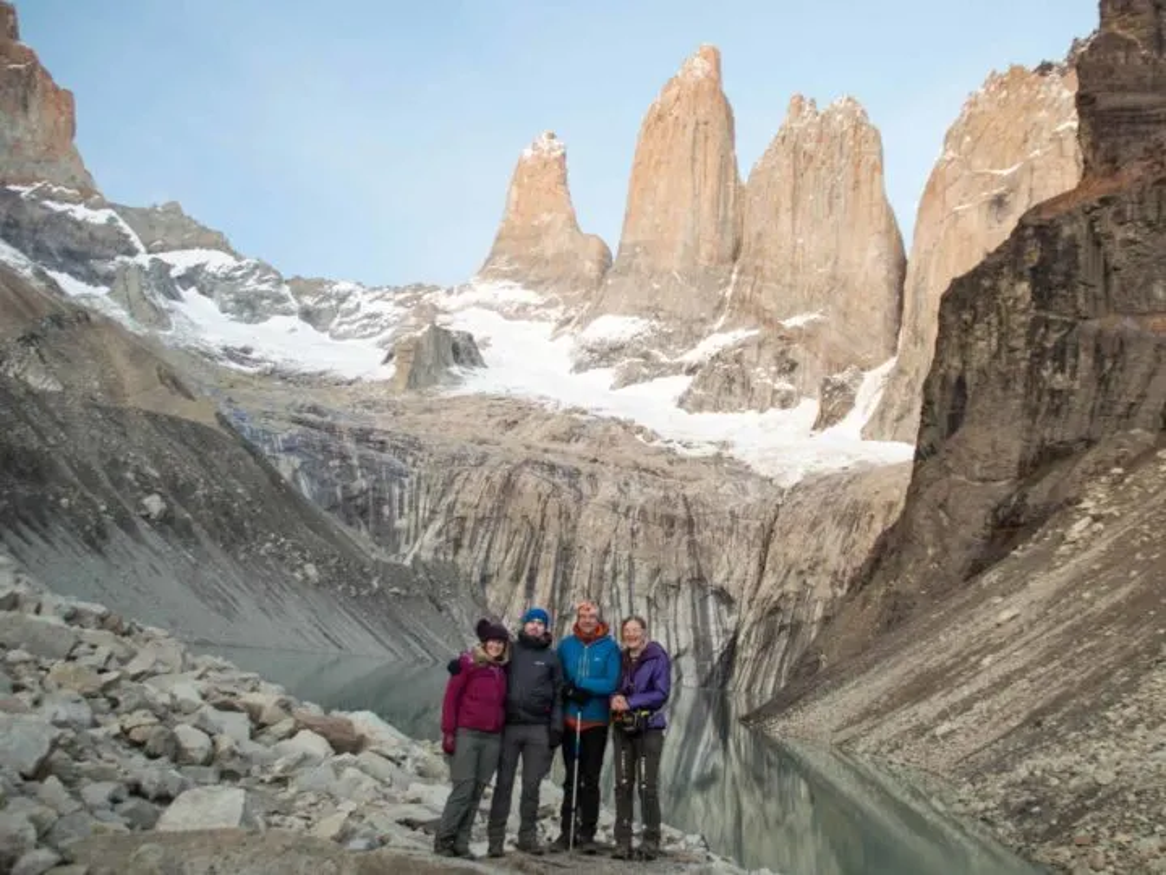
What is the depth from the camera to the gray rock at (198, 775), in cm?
979.7
